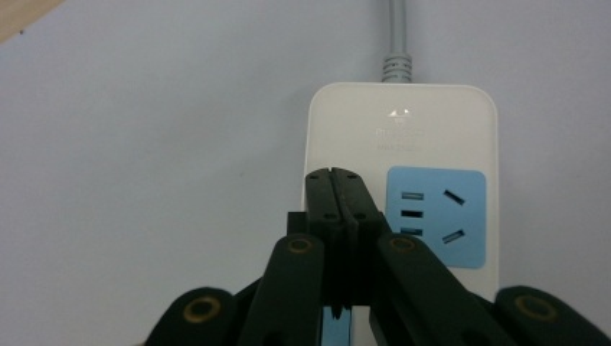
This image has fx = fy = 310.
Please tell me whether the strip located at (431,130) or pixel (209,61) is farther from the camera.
Pixel (209,61)
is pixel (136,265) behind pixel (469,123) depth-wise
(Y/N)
Y
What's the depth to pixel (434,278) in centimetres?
~6.0cm
